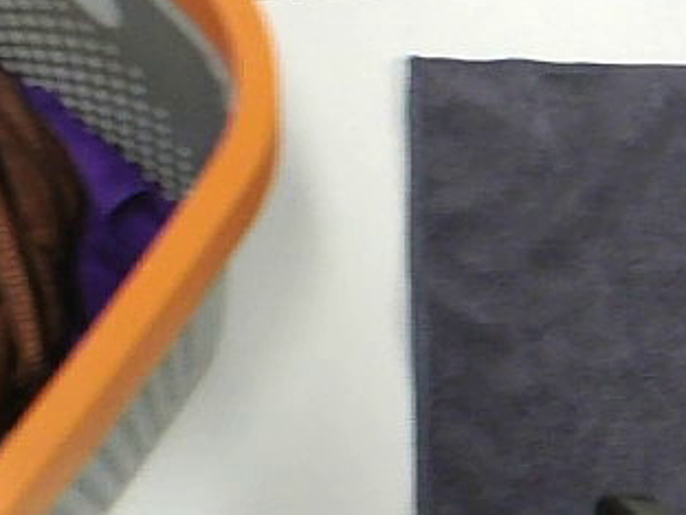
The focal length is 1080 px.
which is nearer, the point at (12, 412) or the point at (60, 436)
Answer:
It's the point at (60, 436).
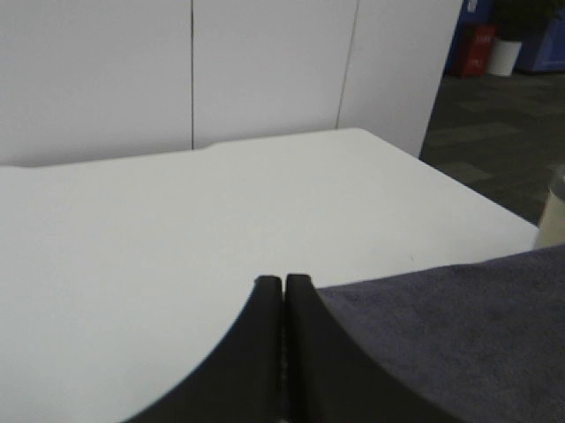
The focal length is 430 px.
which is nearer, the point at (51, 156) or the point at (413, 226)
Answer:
It's the point at (413, 226).
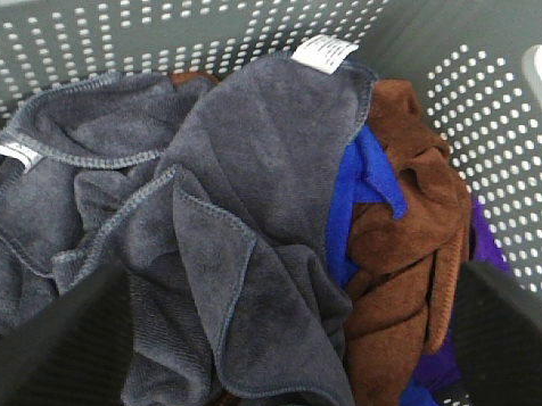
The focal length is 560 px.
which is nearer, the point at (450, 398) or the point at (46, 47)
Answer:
It's the point at (46, 47).
